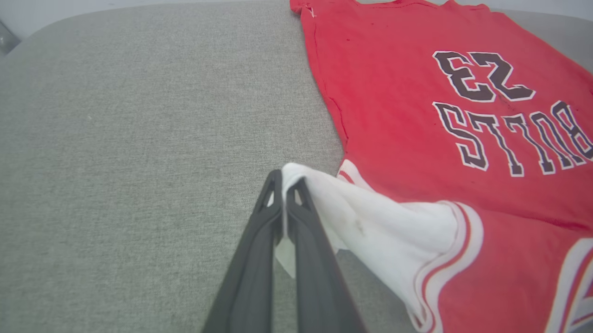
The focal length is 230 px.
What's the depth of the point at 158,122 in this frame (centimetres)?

18.8 cm.

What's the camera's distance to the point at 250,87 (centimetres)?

21.4 cm.

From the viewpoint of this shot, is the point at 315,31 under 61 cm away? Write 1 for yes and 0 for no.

1

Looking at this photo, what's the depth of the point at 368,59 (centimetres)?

24.4 cm.

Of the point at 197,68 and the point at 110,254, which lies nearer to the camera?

The point at 110,254.

